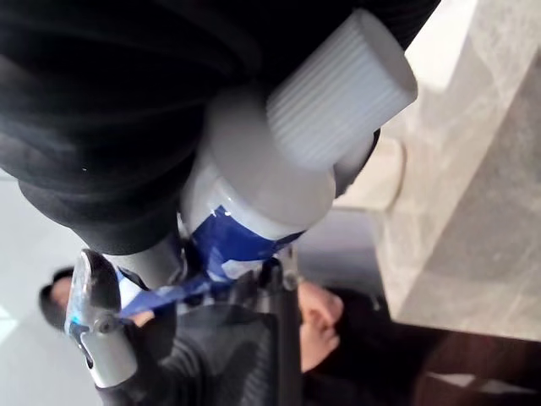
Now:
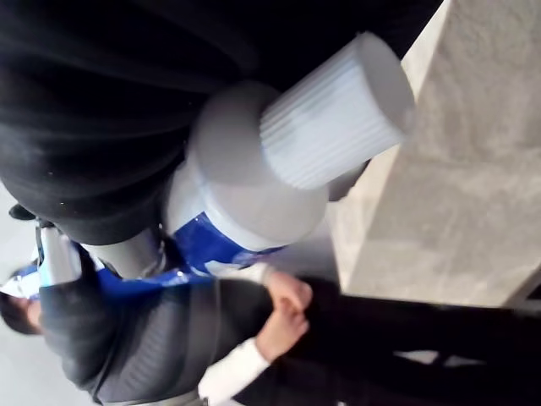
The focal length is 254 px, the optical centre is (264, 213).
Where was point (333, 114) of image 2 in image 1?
moved
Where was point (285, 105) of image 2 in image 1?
moved
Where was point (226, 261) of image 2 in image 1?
on the gripper
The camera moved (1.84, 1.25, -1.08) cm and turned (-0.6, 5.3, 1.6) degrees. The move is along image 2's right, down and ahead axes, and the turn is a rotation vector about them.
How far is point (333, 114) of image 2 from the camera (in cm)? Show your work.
Match in image 1: it moved, so can't triangulate
Depth ≈ 6.2 cm
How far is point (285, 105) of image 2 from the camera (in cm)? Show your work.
Match in image 1: it moved, so can't triangulate
Depth ≈ 6.8 cm
